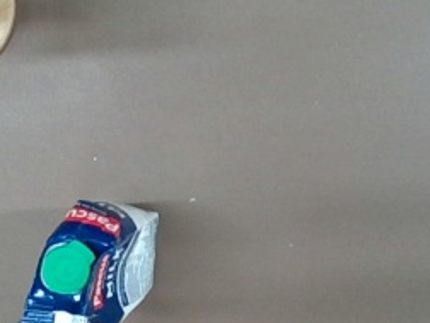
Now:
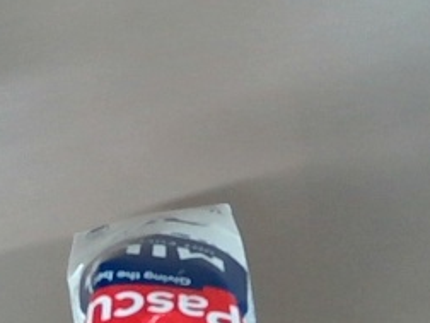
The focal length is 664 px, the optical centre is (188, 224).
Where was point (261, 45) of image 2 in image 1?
[338, 62]
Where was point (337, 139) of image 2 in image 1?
[376, 136]
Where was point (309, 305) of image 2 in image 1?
[332, 246]
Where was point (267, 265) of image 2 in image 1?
[309, 212]
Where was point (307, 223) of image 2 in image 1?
[343, 189]
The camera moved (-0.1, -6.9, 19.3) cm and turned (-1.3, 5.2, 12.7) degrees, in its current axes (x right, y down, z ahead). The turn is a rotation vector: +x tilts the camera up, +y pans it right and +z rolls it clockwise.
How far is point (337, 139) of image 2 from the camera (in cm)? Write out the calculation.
Match in image 1: (376, 136)
Lens distortion: small
Corrected for the turn = (376, 136) rotated by (1.3, -5.2, -12.7) degrees = (288, 91)
Parallax in x = 288 − 337 = -49 px
Pixels from centre = 288 − 188 = 100 px
Depth = (focal length × move right − pixels from centre × move ahead) ÷ parallax = (664 × (-0.1) − 100 × 19.3) ÷ (-49) = (-66.4 − 1930) ÷ (-49) = -1996.4 ÷ (-49) = 40.7 cm
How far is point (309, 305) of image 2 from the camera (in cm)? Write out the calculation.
Match in image 1: (332, 246)
Lens distortion: small
Corrected for the turn = (332, 246) rotated by (1.3, -5.2, -12.7) degrees = (270, 206)
Parallax in y = 206 − 305 = -99 px
Pixels from centre = 206 − 224 = -18 px
Depth = (focal length × move down − pixels from centre × move ahead) ÷ parallax = (664 × (-6.9) − (-18) × 19.3) ÷ (-99) = (-4581.6 − (-347.4)) ÷ (-99) = -4234.2 ÷ (-99) = 42.8 cm
